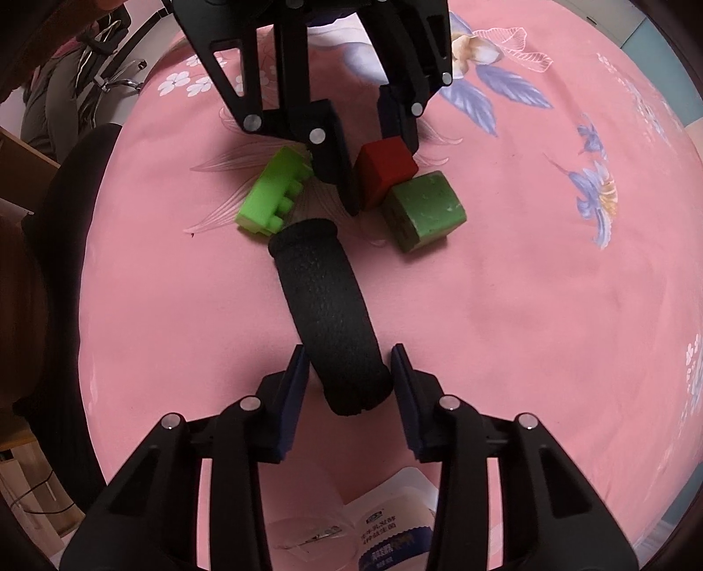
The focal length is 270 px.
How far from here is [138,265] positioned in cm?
11.6

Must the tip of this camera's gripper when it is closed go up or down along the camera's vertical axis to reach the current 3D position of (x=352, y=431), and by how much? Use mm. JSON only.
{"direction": "down", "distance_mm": 37}

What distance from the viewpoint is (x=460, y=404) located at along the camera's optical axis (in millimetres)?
72

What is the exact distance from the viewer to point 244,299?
125 mm

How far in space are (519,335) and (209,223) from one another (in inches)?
7.26

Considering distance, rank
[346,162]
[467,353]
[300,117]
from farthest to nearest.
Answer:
[467,353] → [346,162] → [300,117]

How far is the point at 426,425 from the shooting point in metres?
0.070

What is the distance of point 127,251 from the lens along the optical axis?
0.116m

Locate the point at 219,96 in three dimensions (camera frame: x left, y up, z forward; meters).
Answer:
(0.088, 0.131, 0.134)

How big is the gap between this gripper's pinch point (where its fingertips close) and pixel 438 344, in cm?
4.6

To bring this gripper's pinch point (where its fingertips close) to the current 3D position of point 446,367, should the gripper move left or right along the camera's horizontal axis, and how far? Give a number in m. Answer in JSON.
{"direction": "right", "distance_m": 0.050}

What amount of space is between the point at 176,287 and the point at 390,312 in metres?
0.112

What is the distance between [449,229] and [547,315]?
8.8cm

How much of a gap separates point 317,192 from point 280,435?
117 mm

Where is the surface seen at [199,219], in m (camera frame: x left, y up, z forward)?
(0.081, 0.037, 0.127)

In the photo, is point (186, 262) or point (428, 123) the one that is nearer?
point (186, 262)

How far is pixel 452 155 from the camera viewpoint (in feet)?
0.468

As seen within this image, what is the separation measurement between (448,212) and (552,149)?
5.30 inches

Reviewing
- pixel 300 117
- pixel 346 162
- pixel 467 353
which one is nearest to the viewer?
pixel 300 117

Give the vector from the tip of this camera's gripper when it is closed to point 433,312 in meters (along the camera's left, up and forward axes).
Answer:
(-0.043, 0.024, 0.005)

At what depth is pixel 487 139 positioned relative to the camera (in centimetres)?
14.4

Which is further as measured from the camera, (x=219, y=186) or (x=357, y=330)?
(x=219, y=186)

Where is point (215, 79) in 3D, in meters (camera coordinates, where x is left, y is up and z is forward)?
(0.048, 0.076, 0.067)

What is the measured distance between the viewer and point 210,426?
0.215 ft

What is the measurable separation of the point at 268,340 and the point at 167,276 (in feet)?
0.212

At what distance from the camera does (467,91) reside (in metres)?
0.149
